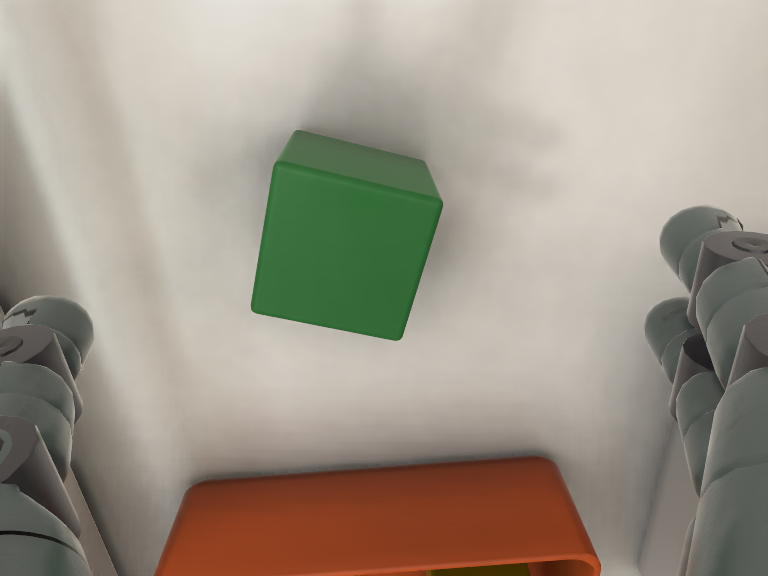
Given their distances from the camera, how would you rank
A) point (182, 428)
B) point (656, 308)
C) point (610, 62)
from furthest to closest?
1. point (182, 428)
2. point (610, 62)
3. point (656, 308)

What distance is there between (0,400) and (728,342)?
114 millimetres

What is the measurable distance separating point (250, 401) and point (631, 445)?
0.526 ft

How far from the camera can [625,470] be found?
0.774 ft

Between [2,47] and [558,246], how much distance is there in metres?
0.180

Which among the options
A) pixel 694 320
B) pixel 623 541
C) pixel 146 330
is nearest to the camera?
pixel 694 320

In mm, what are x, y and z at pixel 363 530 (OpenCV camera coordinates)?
(-8, 89, 198)

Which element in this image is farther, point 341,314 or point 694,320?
point 341,314

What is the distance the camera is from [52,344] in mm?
104

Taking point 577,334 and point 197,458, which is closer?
point 577,334

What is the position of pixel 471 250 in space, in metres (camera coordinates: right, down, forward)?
(0.030, -0.013, 0.186)

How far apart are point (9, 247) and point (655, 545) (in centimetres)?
28.8

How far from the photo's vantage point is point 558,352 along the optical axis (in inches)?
8.14

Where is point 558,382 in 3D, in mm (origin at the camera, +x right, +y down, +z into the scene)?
(69, 37, 213)

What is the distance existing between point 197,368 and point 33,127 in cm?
9.6

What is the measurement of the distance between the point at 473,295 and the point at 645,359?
0.247ft

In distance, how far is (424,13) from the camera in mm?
153

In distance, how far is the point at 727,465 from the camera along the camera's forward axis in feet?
0.188

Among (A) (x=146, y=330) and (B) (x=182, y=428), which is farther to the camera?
(B) (x=182, y=428)

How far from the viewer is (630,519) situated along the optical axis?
0.250 meters

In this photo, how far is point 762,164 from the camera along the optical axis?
0.578ft

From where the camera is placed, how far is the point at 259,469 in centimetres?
22.8

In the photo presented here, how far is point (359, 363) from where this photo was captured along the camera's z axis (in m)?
0.206
